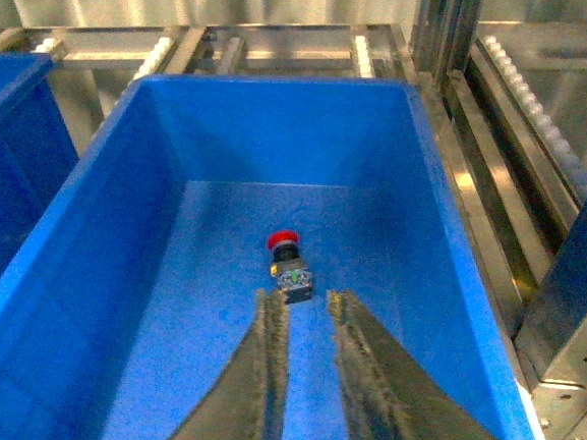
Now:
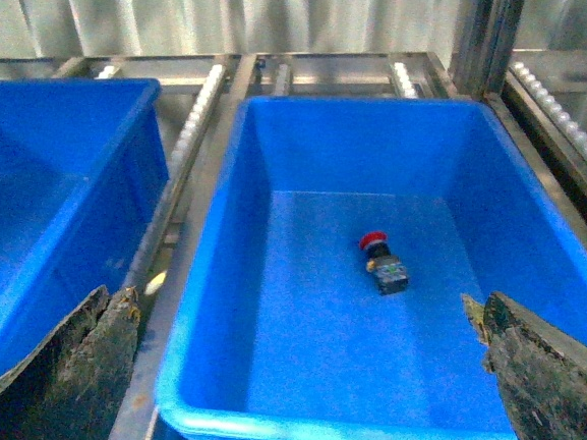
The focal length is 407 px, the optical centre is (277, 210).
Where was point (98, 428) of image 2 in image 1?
on the gripper
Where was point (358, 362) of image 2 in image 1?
hidden
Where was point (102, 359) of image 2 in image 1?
on the gripper
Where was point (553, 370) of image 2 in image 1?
on the gripper
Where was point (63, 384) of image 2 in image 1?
on the gripper
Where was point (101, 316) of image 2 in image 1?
on the gripper
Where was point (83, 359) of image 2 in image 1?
on the gripper
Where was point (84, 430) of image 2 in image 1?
on the gripper
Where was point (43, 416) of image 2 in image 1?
on the gripper
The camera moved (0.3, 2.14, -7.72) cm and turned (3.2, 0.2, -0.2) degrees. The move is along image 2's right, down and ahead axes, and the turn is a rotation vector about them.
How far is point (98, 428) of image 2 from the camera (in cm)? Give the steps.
In image 1: it moves with the camera, so can't triangulate
Depth ≈ 8.4 cm
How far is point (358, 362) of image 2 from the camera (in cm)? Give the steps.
In image 1: hidden, so can't triangulate
Depth ≈ 44.3 cm
